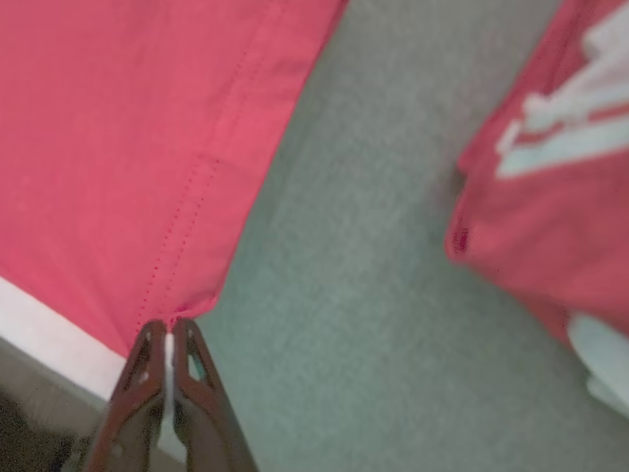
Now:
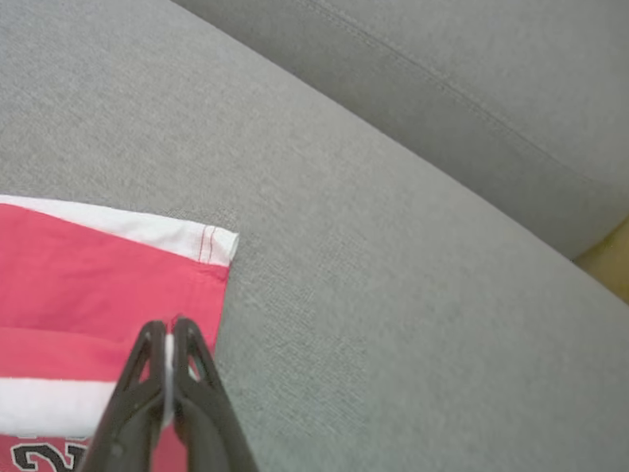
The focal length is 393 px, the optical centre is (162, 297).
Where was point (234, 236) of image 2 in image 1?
out of view
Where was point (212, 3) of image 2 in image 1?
out of view
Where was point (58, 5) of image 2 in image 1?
out of view
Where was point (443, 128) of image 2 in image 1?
out of view
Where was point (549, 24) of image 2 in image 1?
out of view
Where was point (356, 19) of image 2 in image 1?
out of view
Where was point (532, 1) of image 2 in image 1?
out of view
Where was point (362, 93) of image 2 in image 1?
out of view
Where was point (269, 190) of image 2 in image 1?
out of view
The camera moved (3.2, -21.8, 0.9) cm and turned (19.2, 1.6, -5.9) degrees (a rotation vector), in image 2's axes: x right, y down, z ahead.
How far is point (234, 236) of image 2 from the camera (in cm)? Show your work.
In image 1: out of view, so can't triangulate
Depth by eye ≈ 23.1 cm
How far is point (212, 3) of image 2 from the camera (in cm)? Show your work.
In image 1: out of view, so can't triangulate
Depth by eye ≈ 40.0 cm
